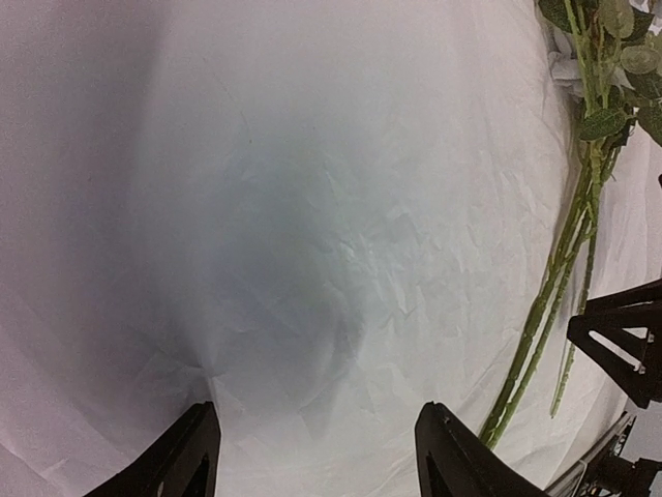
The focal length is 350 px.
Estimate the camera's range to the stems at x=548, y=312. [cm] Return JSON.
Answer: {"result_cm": 18.8}
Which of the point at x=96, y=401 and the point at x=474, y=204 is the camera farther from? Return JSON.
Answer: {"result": "point at x=474, y=204"}
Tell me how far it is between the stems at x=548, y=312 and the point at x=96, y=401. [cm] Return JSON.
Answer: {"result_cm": 23.6}
